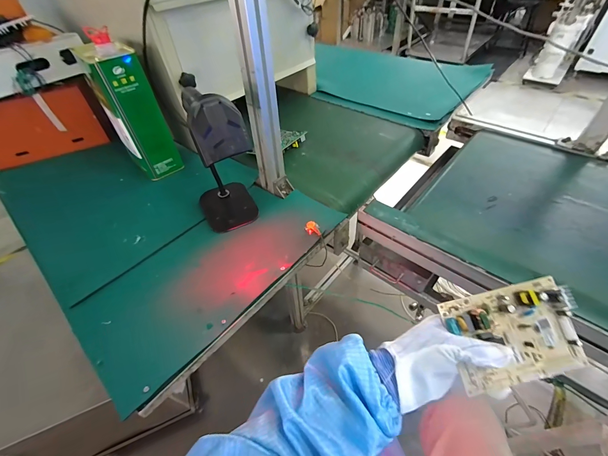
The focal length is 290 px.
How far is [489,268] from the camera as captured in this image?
0.441 metres

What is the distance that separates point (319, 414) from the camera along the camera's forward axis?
0.293 metres

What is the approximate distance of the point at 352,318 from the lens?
1163mm

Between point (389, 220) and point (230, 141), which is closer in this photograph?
point (230, 141)

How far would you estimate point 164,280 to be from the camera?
52.3 centimetres

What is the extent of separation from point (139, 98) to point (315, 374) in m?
0.625

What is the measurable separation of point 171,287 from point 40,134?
0.625 m

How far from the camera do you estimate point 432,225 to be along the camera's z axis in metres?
0.502

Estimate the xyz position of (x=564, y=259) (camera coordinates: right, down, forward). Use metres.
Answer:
(0.406, 0.048, 0.447)

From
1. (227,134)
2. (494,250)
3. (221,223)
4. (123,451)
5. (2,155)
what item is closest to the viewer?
(227,134)

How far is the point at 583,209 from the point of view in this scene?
516mm

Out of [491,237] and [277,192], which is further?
[277,192]

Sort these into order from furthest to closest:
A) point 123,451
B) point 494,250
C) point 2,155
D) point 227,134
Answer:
point 123,451 → point 2,155 → point 494,250 → point 227,134

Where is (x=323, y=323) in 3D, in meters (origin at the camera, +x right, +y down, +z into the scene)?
(0.081, 0.397, 1.195)

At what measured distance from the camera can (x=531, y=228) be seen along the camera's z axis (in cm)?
49.5

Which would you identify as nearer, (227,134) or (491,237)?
(227,134)

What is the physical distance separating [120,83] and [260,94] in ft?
0.969

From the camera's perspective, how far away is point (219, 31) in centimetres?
63.6

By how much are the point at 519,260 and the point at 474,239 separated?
68mm

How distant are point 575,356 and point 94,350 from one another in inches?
23.83

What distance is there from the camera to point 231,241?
60.1 cm

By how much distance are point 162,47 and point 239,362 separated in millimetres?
1298

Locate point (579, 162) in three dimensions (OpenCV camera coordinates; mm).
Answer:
(581, -138, 604)
